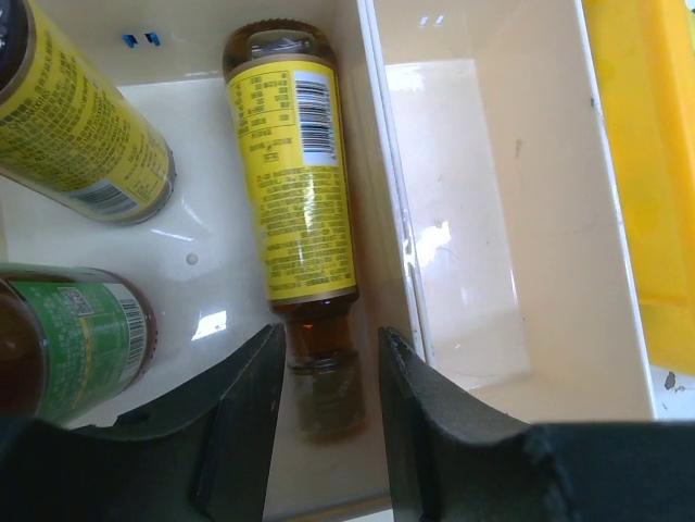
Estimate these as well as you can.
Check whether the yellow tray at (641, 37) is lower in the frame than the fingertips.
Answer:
Nope.
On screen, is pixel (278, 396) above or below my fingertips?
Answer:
Below.
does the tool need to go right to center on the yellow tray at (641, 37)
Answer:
Yep.
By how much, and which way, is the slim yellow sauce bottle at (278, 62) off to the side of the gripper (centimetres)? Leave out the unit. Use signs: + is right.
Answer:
-1.8
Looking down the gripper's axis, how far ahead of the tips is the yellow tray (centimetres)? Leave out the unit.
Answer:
9.5
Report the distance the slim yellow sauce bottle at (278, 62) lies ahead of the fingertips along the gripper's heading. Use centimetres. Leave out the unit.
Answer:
7.0
